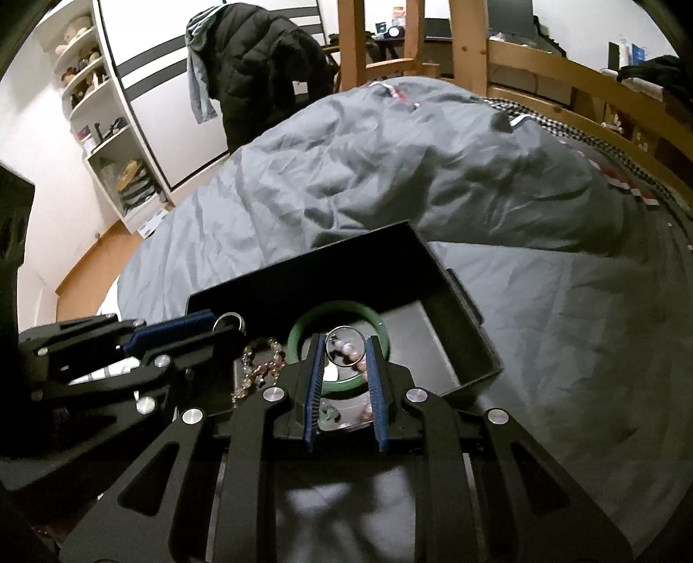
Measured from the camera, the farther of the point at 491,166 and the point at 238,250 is the point at 238,250.
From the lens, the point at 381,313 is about 20.9 cm away.
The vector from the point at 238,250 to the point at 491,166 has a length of 25.4 cm.
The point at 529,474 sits 4.4 cm from the camera.
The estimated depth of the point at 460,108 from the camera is 20.5 cm.
